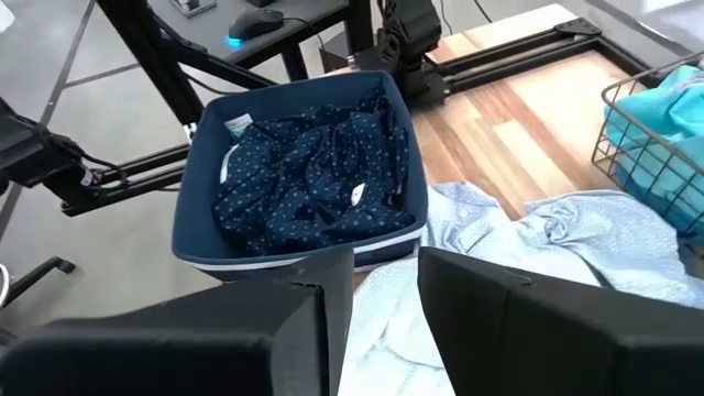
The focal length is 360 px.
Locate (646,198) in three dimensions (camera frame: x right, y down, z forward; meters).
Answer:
(0.376, -0.001, 0.449)

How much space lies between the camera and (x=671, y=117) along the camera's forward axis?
43.0 cm

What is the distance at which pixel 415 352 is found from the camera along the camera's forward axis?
40.7 centimetres

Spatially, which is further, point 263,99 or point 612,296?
point 263,99

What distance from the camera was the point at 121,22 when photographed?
1.387 ft

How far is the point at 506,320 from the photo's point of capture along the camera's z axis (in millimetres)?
63

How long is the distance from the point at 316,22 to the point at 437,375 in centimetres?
73.5

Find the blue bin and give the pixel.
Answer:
[275,248]

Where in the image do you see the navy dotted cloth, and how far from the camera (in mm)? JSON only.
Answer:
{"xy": [308, 175], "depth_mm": 480}

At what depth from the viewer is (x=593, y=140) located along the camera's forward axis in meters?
0.551

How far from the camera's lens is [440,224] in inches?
18.48

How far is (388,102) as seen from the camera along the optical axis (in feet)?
1.702

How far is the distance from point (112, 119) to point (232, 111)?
7.340 feet

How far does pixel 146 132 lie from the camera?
214.2 cm

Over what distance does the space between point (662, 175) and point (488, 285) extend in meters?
0.482

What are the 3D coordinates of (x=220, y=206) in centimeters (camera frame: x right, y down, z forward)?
(-17.2, 0.9, 46.4)

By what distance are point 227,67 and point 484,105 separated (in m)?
0.436

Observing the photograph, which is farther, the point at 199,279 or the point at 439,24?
the point at 199,279

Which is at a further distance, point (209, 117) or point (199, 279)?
point (199, 279)
